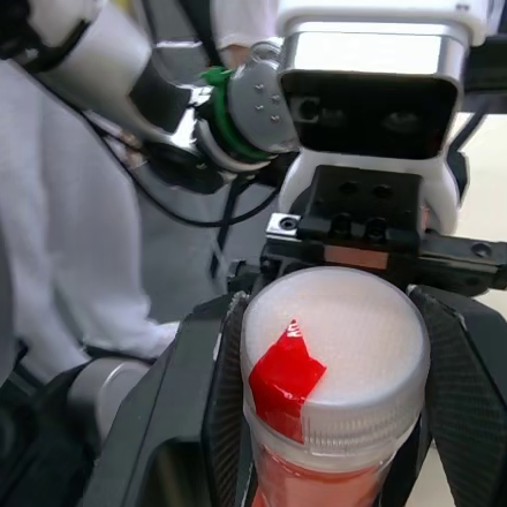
**How far is the white cap from where the picture was taken?**
8.6 cm

**What's the minimum gripper opening that fits around the white cap?**
3.3 cm

**What depth would a depth sensor at the camera report for the juice bottle at (335, 342)?**
8.3 cm

